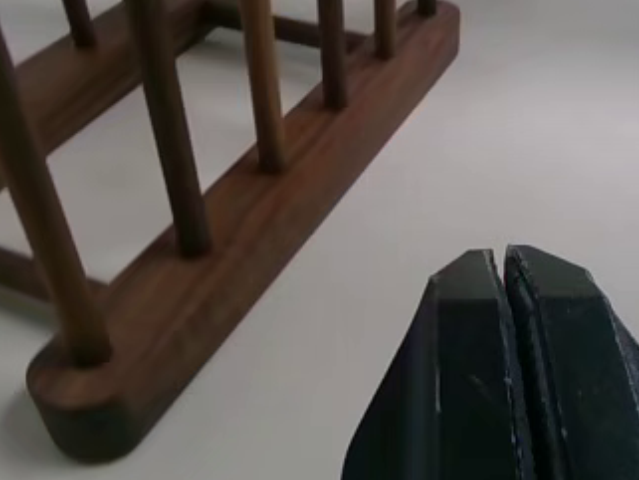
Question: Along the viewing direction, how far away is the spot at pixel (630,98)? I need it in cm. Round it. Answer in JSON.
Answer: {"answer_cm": 27}

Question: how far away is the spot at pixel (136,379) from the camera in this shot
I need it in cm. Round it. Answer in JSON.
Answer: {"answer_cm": 17}

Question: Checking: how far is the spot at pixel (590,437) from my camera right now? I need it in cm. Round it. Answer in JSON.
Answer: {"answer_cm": 6}

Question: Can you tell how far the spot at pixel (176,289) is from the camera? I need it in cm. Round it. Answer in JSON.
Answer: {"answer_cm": 19}

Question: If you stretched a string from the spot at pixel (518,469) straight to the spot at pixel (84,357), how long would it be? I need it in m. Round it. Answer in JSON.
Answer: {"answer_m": 0.13}

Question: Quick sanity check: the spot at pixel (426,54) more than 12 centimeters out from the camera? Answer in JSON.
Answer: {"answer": true}

